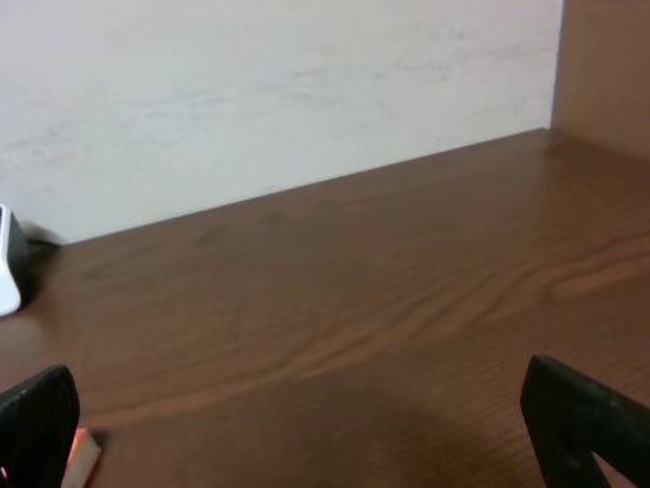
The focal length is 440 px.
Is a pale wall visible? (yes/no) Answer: yes
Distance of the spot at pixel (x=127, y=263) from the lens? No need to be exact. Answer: Its depth is about 49 cm.
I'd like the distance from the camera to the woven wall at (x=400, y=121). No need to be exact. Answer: The camera can't see the woven wall from here.
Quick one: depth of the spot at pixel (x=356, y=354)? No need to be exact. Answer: Approximately 33 cm.
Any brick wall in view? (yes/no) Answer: no
